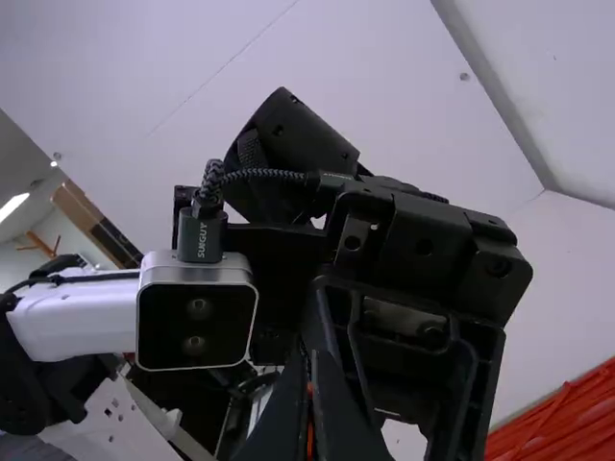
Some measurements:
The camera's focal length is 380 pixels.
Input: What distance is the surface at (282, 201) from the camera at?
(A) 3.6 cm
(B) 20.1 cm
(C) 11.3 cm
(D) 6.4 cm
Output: B
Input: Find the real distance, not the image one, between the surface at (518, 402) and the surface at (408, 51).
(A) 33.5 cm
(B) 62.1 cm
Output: B
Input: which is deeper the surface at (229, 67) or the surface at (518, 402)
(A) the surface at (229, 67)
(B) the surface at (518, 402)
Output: A
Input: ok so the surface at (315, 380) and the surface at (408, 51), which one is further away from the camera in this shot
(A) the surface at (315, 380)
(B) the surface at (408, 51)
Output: B
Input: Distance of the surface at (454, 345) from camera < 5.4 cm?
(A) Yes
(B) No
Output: B
